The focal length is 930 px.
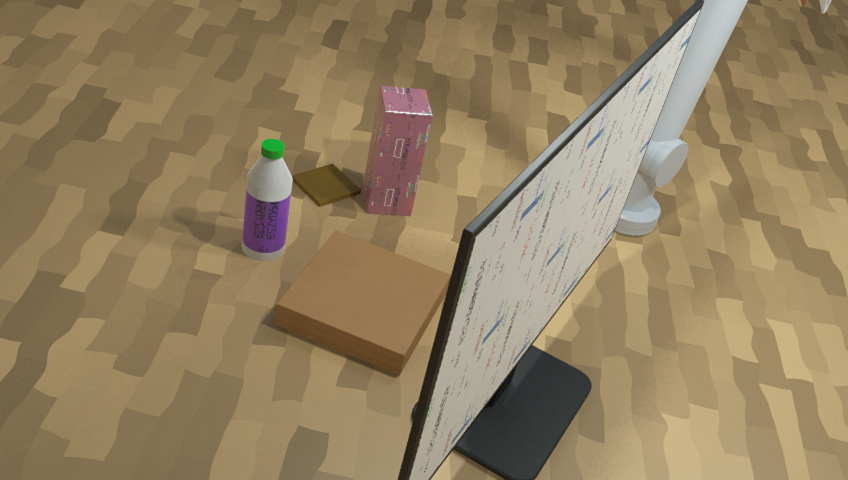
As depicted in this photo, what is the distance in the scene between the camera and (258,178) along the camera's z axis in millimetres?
1239

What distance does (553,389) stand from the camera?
1209mm

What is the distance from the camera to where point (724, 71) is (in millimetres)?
2084

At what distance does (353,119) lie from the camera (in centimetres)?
164.9

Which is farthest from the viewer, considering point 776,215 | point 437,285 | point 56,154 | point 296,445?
point 776,215

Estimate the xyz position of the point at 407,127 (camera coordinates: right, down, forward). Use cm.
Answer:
(-2.4, -16.3, 135.2)

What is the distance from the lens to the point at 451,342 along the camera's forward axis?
777mm

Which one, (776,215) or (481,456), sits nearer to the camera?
(481,456)

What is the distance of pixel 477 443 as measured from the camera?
1.12 m

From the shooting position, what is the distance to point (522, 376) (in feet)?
3.99

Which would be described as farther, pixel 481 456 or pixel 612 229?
pixel 612 229

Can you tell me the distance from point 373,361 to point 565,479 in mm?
279

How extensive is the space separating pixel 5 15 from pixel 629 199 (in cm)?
116.9

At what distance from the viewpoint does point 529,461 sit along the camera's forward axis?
3.639ft

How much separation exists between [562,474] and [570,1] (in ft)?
4.65

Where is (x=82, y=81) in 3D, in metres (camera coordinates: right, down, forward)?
(-0.580, -0.269, 1.588)

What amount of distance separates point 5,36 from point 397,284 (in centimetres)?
90.7
